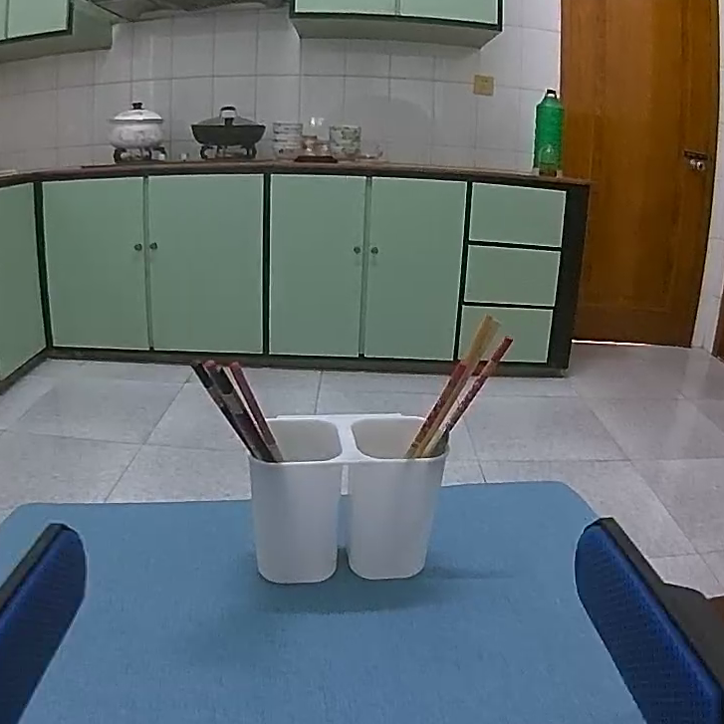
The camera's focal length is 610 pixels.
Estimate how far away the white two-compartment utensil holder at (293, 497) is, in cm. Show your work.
Real span ≈ 14.2 cm
Opposite edges: (252, 501), (437, 494)
Apparent span = √((437 - 252)² + (501 - 494)²) = 185 px
Depth = focal length × real span / apparent span = 610 × 14.2 / 185 = 46.8 cm
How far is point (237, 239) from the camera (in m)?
2.21
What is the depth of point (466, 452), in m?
1.75
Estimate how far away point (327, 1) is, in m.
1.98
